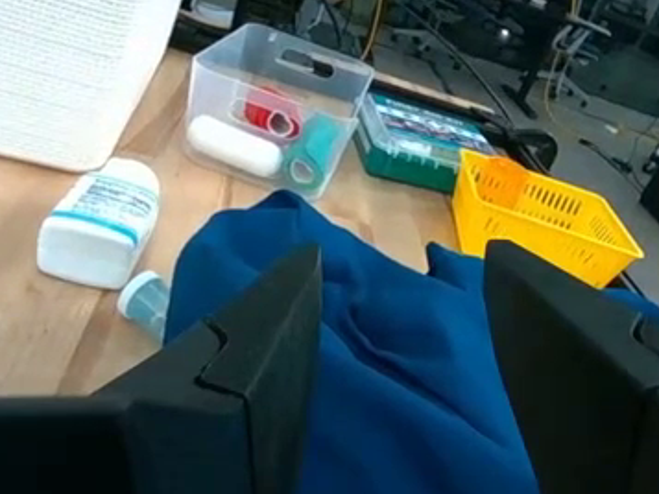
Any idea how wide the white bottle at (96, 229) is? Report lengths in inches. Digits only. 1.9
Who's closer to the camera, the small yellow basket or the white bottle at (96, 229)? white bottle
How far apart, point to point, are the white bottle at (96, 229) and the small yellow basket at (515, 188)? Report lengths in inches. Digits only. 15.6
